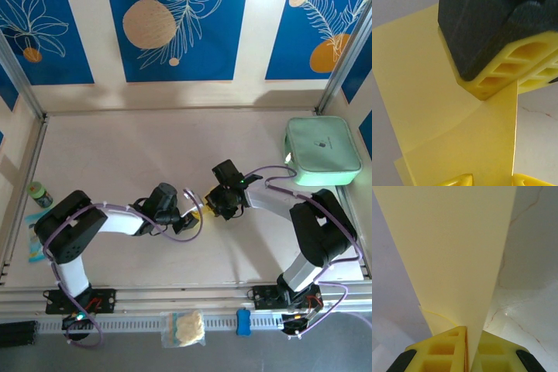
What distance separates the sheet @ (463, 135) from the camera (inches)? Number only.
5.0

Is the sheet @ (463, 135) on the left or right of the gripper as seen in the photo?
left

